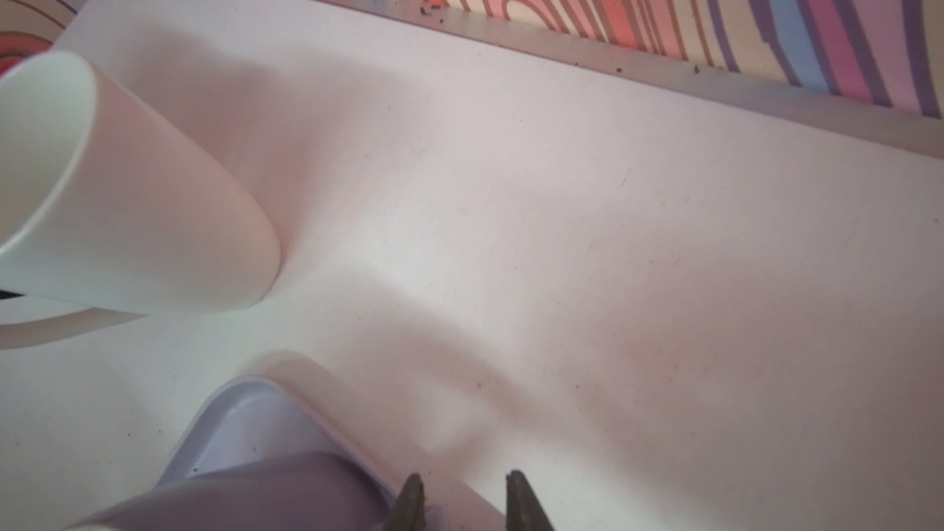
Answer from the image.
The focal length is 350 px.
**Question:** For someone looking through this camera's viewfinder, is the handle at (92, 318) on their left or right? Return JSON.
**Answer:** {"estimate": "left"}

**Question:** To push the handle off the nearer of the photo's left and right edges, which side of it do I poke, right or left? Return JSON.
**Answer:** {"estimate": "right"}

